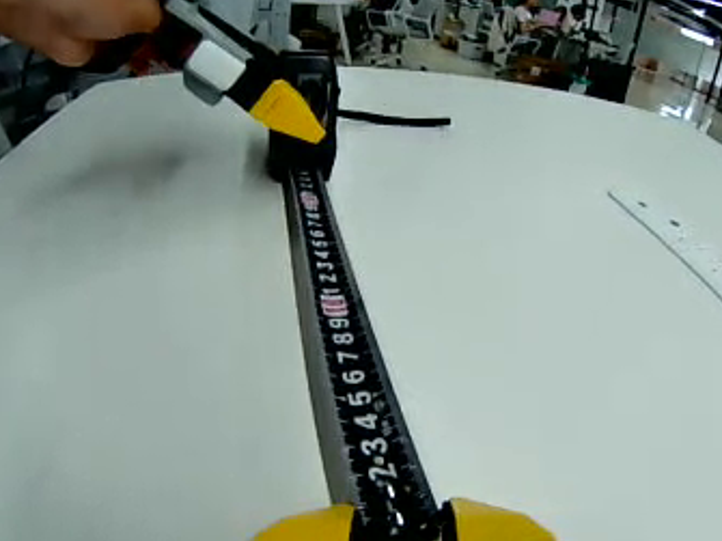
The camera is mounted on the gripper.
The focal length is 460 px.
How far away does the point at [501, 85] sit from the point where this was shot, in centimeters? From the viewpoint of this photo, the point at [501, 85] is 68.3 centimeters away.
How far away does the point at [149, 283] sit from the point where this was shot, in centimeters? From the viewpoint of this photo, the point at [149, 283] is 21.5 centimeters away.
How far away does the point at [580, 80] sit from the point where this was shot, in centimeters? From the viewpoint of this photo, the point at [580, 80] is 402.0 centimeters away.
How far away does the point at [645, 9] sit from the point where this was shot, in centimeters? From the viewpoint of this photo, the point at [645, 9] is 448.3 centimeters away.
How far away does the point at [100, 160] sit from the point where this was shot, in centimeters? From the viewpoint of this photo, the point at [100, 160] is 33.8 centimeters away.
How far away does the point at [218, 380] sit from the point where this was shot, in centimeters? From the viewpoint of this photo, the point at [218, 380] is 17.1 centimeters away.
